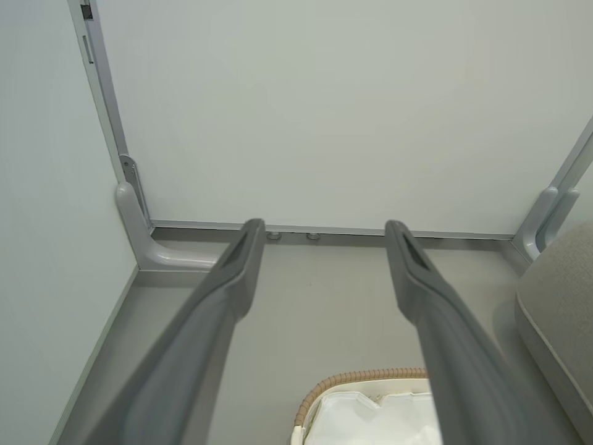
Operator: How distant is the spot at pixel (338, 54) from the spot at pixel (404, 172), in inches? Spell it out.
Robot: Eleven inches.
Operator: What's the distance to the spot at pixel (413, 64) from the camera position, in inches? Spell it out.
Robot: Twenty inches.
Operator: Order the spot at pixel (66, 324) and the spot at pixel (338, 54) by distance to the camera: which is closest?
Robot: The spot at pixel (66, 324).
